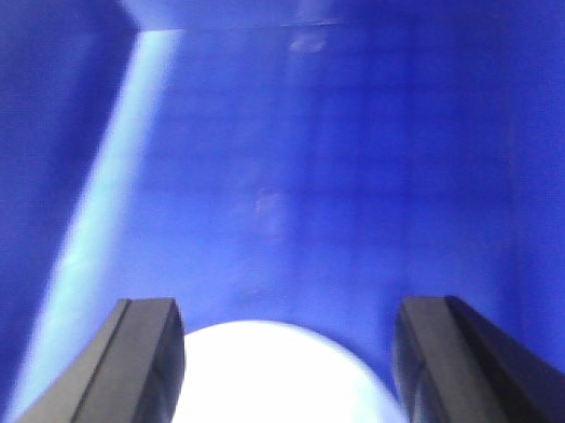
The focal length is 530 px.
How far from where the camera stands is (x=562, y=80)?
0.900 ft

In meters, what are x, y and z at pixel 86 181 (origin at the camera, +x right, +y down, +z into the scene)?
(-0.148, -0.023, 0.405)

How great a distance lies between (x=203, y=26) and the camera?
1.530 ft

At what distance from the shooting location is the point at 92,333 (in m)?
0.346

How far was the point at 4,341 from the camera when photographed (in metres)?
0.340

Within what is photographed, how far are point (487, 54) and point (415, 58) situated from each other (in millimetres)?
52

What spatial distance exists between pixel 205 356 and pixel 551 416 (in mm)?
247

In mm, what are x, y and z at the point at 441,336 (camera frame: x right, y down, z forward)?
(29, 23, 98)

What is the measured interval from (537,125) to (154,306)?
10.79 inches

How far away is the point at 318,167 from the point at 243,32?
6.21 inches

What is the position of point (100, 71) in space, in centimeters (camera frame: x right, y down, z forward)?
(-14.8, -11.4, 43.2)

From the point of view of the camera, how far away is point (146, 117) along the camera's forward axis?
17.18 inches

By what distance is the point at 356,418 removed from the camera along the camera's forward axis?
0.910ft

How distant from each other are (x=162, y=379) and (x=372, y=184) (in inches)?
11.32

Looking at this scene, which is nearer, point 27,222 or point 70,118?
point 27,222

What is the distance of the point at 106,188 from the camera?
40.5cm

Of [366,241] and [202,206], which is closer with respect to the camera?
[366,241]

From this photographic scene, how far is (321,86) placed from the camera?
1.373 feet

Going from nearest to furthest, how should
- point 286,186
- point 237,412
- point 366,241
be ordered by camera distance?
point 237,412 < point 366,241 < point 286,186

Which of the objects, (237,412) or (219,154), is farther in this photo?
(219,154)

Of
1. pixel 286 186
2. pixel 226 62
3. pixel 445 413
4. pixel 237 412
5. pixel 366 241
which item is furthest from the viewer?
pixel 226 62

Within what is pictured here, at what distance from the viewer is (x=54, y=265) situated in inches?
14.60

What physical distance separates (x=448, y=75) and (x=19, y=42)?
29.9 cm
